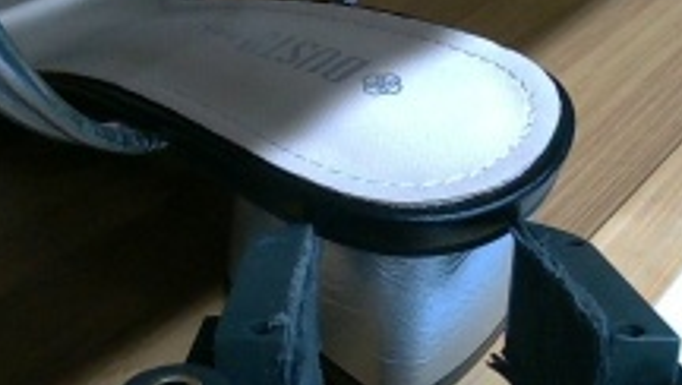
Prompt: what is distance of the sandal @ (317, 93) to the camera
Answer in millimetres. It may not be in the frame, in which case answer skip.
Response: 133 mm

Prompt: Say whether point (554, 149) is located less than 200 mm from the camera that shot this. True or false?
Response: true

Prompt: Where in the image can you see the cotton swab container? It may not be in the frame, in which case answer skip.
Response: skip

